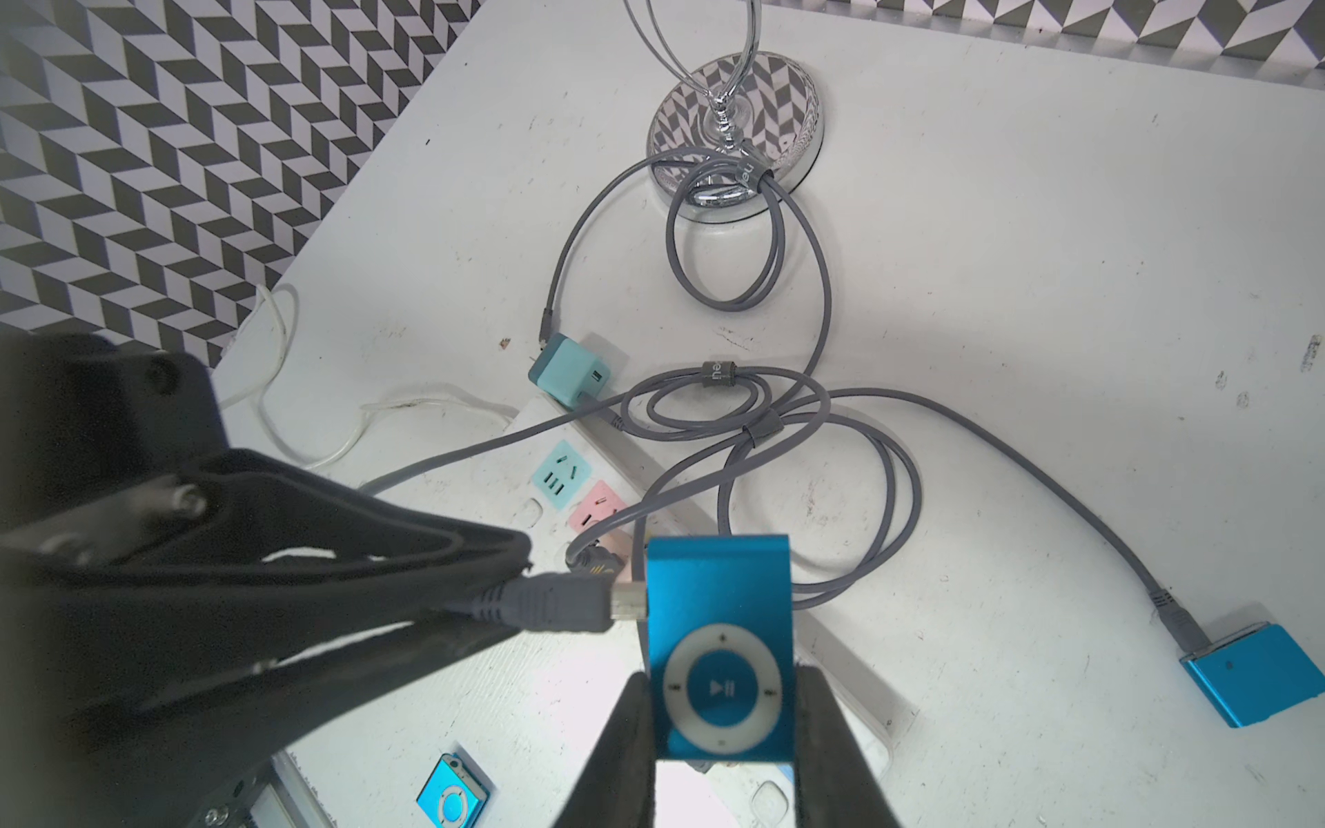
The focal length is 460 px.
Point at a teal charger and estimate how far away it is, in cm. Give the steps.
Pixel: (568, 372)
Endpoints: (540, 354), (598, 392)
Size in pixels = sqrt((598 - 540)**2 + (392 - 354)**2) = 69 px
True size ~ 5.0 cm
Depth = focal length * true size / size in pixels = 460 * 5.0 / 69 = 33.3 cm
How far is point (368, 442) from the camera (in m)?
0.397
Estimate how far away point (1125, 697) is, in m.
0.225
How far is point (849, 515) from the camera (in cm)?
28.1
